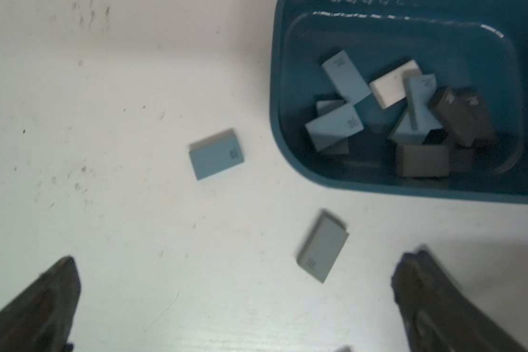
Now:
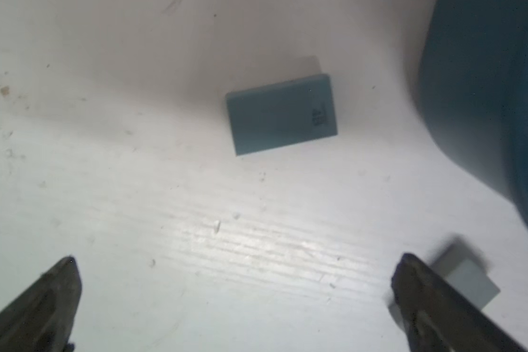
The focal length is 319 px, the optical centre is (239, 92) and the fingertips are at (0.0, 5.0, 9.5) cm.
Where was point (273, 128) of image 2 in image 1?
[213, 164]
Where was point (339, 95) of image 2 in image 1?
[243, 143]
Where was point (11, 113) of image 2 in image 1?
[86, 179]
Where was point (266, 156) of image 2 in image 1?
[212, 179]
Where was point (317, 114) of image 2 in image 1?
[232, 153]
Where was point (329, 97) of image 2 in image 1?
[237, 143]
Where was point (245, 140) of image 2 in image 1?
[201, 172]
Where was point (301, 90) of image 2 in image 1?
[222, 142]
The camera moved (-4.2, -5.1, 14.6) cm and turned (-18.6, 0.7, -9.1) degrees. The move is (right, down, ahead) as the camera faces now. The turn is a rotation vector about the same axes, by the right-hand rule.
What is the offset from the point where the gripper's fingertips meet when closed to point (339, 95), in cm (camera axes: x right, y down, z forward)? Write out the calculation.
Match in image 1: (243, 143)
Lens distortion: small
Corrected for the turn = (243, 143) rotated by (18.6, -0.7, 9.1) degrees = (239, 39)
Parallax in x = 239 − 339 = -100 px
Pixels from centre = 239 − 239 = 0 px
Depth = (focal length × move right − pixels from centre × move ahead) / parallax = (319 × (-4.2) − 0 × 14.6) / (-100) = (-1339.8 − 0) / (-100) = -1339.8 / (-100) = 13.4 cm
Right of the camera = (x − centre x) × depth / focal length = (339 − 239) × 13.4 / 319 = 4.2 cm
Down from the camera = (y − centre y) × depth / focal length = (95 − 92) × 13.4 / 319 = 0.1 cm
From the fingertips = (right, down, depth) − fingertips = (4.2, 0.1, 13.4) − (0.0, 5.0, 9.5) = (4.2, -4.9, 3.9) cm
Would closing now pinch that exact spot? no
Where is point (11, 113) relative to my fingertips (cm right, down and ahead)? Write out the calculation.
Match in image 1: (86, 179)
Lens distortion: small
Corrected for the turn = (86, 179) rotated by (18.6, -0.7, 9.1) degrees = (81, 49)
Parallax in x = 81 − 11 = 70 px
Pixels from centre = 81 − 239 = -158 px
Depth = (focal length × move right − pixels from centre × move ahead) / parallax = (319 × (-4.2) − (-158) × 14.6) / 70 = (-1339.8 − (-2306.8)) / 70 = 967 / 70 = 13.8 cm
Right of the camera = (x − centre x) × depth / focal length = (11 − 239) × 13.8 / 319 = -9.9 cm
Down from the camera = (y − centre y) × depth / focal length = (113 − 92) × 13.8 / 319 = 0.9 cm
From the fingertips = (right, down, depth) − fingertips = (-9.9, 0.9, 13.8) − (0.0, 5.0, 9.5) = (-9.9, -4.1, 4.3) cm
Would closing now pinch that exact spot? no
